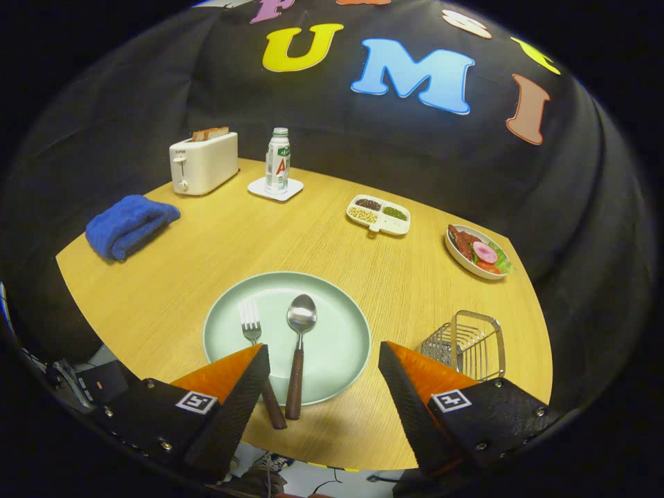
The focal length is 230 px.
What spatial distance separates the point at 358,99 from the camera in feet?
1.849

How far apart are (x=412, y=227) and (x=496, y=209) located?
0.377 metres

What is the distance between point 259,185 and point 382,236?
1.216 ft

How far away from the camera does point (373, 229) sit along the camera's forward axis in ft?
1.573

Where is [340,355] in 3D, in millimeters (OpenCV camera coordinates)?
(12, 147, 247)

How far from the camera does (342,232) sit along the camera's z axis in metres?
0.475

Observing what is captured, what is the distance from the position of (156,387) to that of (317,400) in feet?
0.612

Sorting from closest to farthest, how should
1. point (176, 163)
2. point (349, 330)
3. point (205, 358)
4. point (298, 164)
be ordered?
point (205, 358) → point (349, 330) → point (176, 163) → point (298, 164)

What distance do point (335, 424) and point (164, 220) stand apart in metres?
0.495

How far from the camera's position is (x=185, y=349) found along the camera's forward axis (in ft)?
0.688

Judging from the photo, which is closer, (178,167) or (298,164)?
(178,167)

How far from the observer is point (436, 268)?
0.429m

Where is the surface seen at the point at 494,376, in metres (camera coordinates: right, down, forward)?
(0.260, 0.223, 0.229)

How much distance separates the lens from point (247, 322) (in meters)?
0.258

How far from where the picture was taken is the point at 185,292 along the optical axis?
0.281 metres

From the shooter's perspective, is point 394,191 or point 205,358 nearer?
point 205,358

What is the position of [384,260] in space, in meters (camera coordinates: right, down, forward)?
(0.101, 0.024, 0.423)

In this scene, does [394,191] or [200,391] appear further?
[394,191]

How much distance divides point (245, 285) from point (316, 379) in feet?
0.551

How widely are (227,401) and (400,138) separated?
75.9 centimetres

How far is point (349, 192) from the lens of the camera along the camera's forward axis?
0.662m

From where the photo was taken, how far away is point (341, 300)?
0.998ft

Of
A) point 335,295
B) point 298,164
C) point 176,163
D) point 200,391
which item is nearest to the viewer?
point 200,391
